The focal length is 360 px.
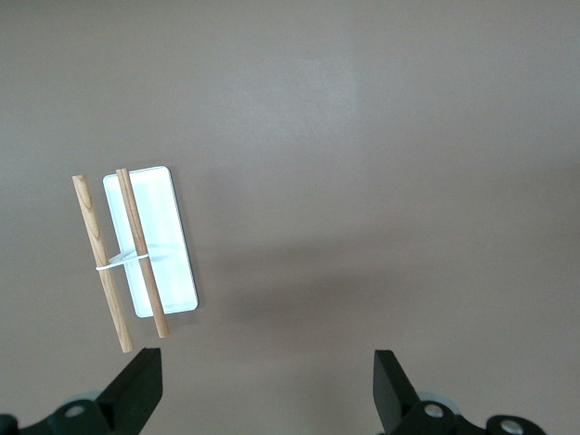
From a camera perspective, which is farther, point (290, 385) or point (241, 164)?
point (290, 385)

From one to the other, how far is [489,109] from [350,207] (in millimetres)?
256

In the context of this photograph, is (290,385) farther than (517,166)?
Yes

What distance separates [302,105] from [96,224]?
0.332 meters

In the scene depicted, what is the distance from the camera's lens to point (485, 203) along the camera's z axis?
1.854ft

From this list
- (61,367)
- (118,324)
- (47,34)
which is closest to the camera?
(118,324)

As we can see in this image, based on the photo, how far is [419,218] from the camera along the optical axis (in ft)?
1.873

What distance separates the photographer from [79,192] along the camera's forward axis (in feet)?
1.448

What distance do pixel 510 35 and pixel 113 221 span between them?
26.29 inches

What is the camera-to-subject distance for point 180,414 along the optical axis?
638 millimetres

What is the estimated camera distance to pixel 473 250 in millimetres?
578

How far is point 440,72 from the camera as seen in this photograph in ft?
1.750

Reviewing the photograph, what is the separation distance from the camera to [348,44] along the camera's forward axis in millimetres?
529

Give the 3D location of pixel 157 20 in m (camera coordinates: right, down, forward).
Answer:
(-0.195, -0.289, 0.527)

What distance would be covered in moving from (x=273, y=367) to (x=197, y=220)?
0.286 m

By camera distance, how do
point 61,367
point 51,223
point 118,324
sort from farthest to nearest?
point 61,367 → point 51,223 → point 118,324

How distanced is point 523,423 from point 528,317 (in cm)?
61.6

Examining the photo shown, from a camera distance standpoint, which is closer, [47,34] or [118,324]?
[118,324]

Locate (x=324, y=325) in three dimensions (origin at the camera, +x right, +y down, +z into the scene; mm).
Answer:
(58, 182, 604)

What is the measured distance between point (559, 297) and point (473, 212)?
0.211 metres

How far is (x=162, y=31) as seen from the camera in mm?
530

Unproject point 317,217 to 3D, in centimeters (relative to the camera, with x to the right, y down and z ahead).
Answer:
(4.4, 0.0, 57.3)

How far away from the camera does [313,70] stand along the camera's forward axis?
0.536 m
